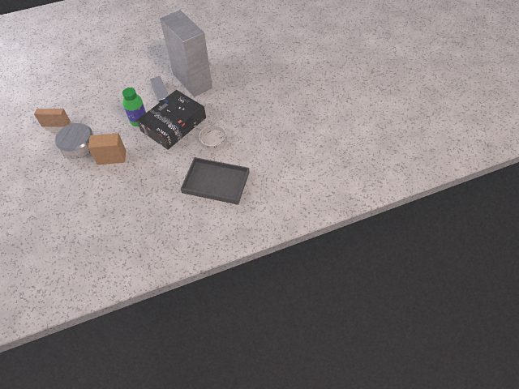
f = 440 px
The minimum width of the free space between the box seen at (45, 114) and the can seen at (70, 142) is 1.1 in.
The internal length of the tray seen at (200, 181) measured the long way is 4.8 in.
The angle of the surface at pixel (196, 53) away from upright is 0°.
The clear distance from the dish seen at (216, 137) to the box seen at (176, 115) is 1.2 in.
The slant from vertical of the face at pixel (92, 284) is 90°.
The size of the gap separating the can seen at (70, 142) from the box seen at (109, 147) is 0.6 in.
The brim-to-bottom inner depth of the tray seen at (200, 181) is 0.5 in.
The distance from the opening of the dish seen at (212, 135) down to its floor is 0.6 in.
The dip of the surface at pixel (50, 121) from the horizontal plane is 90°.
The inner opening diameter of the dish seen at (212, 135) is 2.3 in.
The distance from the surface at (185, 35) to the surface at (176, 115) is 7.1 in.
